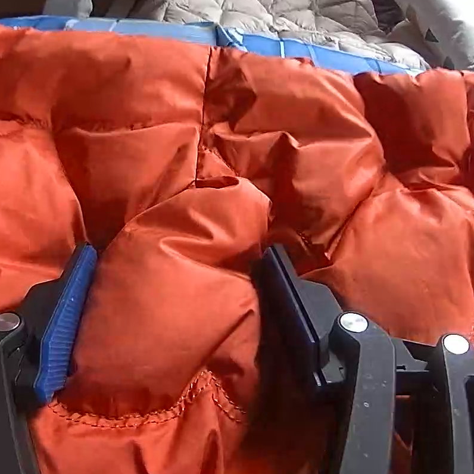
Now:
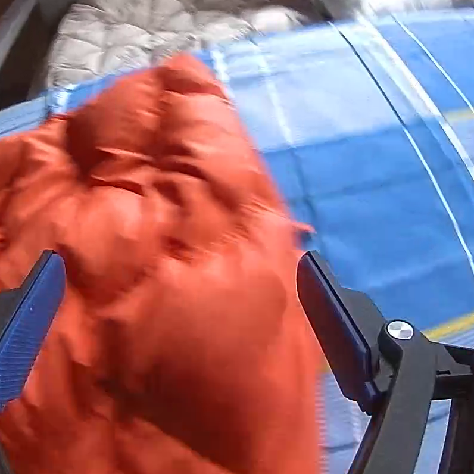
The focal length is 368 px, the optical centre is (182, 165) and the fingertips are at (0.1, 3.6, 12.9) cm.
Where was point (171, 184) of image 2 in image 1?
out of view
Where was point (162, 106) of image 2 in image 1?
[471, 126]
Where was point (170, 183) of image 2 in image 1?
out of view
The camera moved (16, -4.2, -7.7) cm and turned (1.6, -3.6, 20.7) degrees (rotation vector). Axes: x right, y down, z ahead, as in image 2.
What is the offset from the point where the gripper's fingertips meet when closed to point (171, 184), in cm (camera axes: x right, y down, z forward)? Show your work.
In image 1: out of view, so can't triangulate
Depth by eye ≈ 16.8 cm
Right of the camera = (x - centre x) × depth / focal length = (171 - 182) × 16.8 / 368 = -0.5 cm
Down from the camera = (y - centre y) × depth / focal length = (184 - 165) × 16.8 / 368 = 0.9 cm
From the fingertips = (right, down, depth) - fingertips = (-0.5, 0.9, 16.8) - (0.1, 3.6, 12.9) = (-0.6, -2.7, 3.9) cm
Between the fingers? no
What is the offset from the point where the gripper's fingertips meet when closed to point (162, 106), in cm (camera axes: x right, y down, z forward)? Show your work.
In image 1: (471, 126)
Lens distortion: too large to triangulate
Depth by eye ≈ 20.9 cm
Right of the camera = (x - centre x) × depth / focal length = (162 - 182) × 20.9 / 368 = -1.1 cm
Down from the camera = (y - centre y) × depth / focal length = (106 - 165) × 20.9 / 368 = -3.4 cm
From the fingertips = (right, down, depth) - fingertips = (-1.1, -3.4, 20.9) - (0.1, 3.6, 12.9) = (-1.2, -7.0, 8.0) cm
Between the fingers? no
